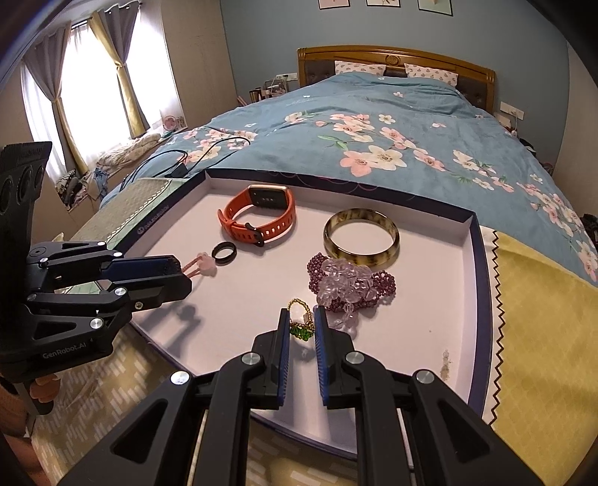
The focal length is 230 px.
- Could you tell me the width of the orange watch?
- The width of the orange watch is 6.7 centimetres.
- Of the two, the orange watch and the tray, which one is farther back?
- Between the orange watch and the tray, the greater distance from the camera belongs to the orange watch.
